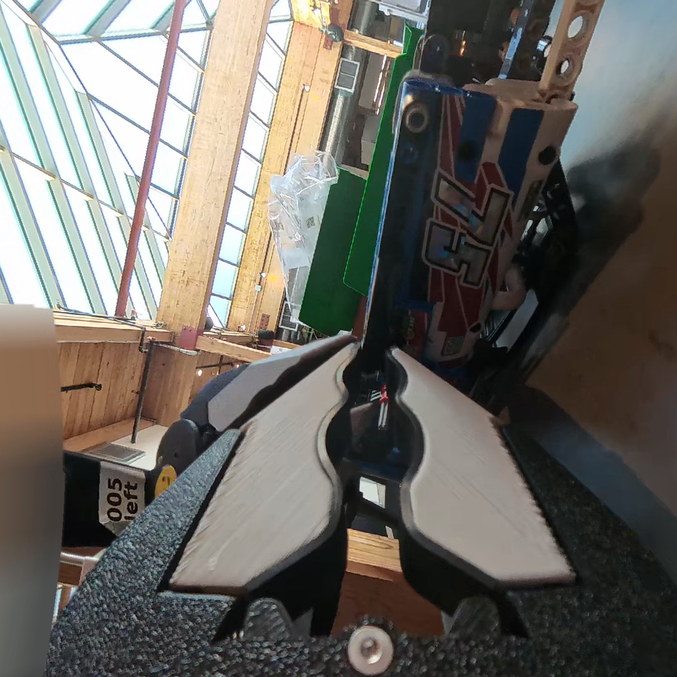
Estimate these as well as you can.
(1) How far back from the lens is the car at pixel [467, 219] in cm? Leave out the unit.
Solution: 12.3
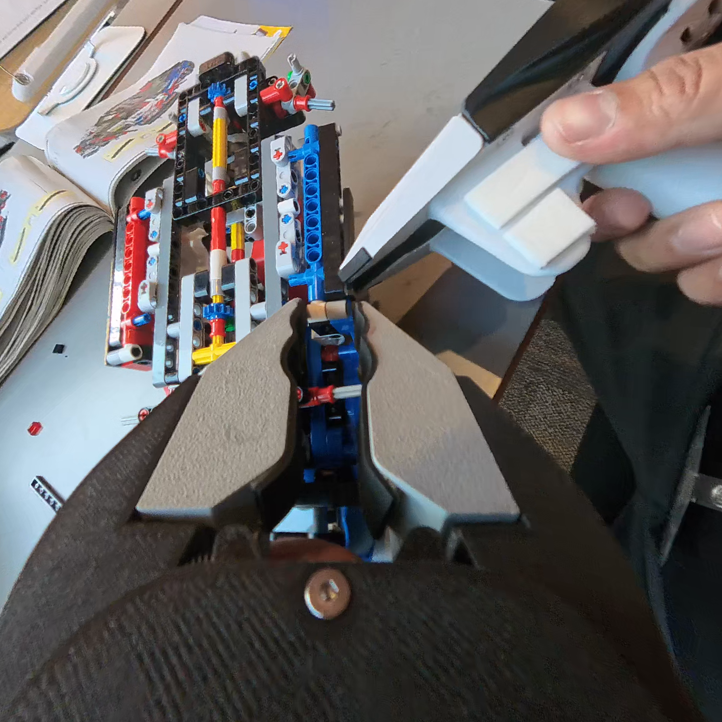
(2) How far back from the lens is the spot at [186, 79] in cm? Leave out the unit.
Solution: 37.1
